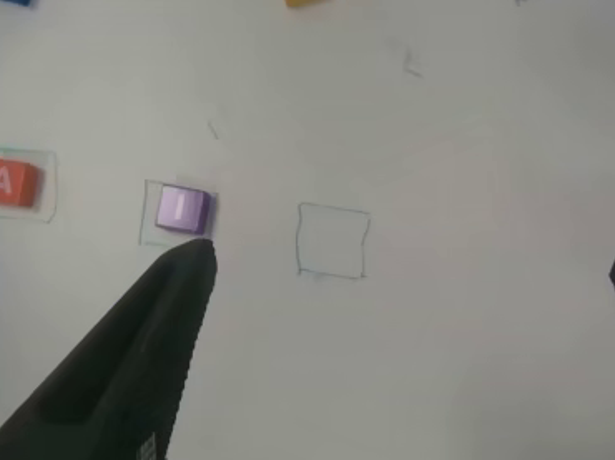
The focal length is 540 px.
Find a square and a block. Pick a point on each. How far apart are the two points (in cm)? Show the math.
Square: pixel (333, 228), depth ≈ 38.1 cm
Block: pixel (7, 176), depth ≈ 36.4 cm
Offset in the image plane ≈ 22.4 cm
Depth offset = 38.1 - 36.4 = 1.7 cm
Total distance = √(offset in the image plane² + depth offset²) = √(22.4² + 1.7²) = 22.5 cm
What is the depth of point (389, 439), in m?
0.376
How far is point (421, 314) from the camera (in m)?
0.379
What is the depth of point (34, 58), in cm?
38.3
